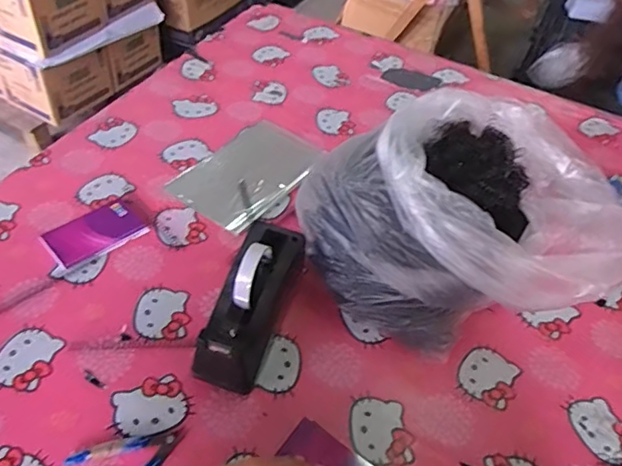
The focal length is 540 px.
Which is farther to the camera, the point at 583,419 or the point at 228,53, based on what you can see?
the point at 228,53

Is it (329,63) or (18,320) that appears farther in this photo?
(329,63)

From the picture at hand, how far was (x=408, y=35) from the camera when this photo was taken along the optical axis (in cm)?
246.7

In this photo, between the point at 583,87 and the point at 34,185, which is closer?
the point at 34,185

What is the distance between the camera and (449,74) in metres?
1.217

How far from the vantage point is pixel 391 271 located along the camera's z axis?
687 millimetres

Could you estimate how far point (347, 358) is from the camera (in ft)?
2.326

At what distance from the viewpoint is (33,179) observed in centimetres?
89.9

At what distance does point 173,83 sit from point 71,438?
0.739 m

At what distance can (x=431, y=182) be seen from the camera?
2.088 feet

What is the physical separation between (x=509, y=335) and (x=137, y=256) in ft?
1.783

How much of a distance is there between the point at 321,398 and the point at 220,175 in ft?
1.425

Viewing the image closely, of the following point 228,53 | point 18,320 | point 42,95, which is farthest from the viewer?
point 42,95

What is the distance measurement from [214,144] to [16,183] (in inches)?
13.18

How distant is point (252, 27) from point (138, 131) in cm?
45.4

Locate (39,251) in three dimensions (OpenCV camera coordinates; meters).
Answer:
(-0.396, 0.027, 0.786)

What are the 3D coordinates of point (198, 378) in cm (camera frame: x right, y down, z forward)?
(-13.9, 18.0, 66.3)

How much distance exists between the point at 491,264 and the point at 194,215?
0.461 metres

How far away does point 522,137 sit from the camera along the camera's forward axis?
765mm

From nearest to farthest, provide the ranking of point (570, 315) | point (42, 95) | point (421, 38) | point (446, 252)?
point (446, 252)
point (570, 315)
point (42, 95)
point (421, 38)

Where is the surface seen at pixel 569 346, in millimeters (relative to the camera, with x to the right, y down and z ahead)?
(358, 157, 744)

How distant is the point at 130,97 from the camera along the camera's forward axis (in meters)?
1.067

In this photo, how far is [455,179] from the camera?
0.678 m
